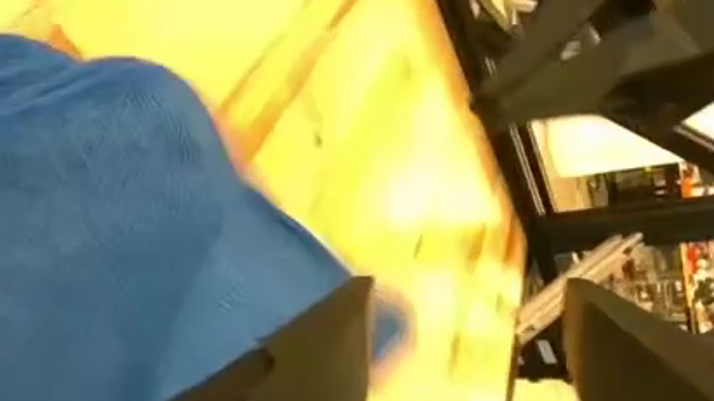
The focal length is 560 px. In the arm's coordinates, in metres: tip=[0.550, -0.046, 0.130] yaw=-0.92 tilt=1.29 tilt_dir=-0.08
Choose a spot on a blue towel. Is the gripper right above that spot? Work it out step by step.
Blue towel: pixel (84, 266)
Spot straight below the gripper: (97, 345)
Gap right in the image ≈ -0.010 m
Gap up in the image ≈ 0.019 m
Image right, in the arm's axes = (cos(yaw), sin(yaw)) = (cos(-0.92), sin(-0.92)) = (0.606, -0.796)
Image up, in the arm's axes = (-sin(yaw), cos(yaw)) = (0.796, 0.606)
Move = gap right × image right + gap up × image up = -0.010 × (0.606, -0.796) + 0.019 × (0.796, 0.606) = (0.009, 0.019) m
Goal = tip + move = (0.550, -0.046) + (0.009, 0.019) = (0.559, -0.027) m
Distance to move = √(0.009² + 0.019²) = 0.021 m
Lined up (within 0.02 m)? 0.021 ≥ 0.02, so no
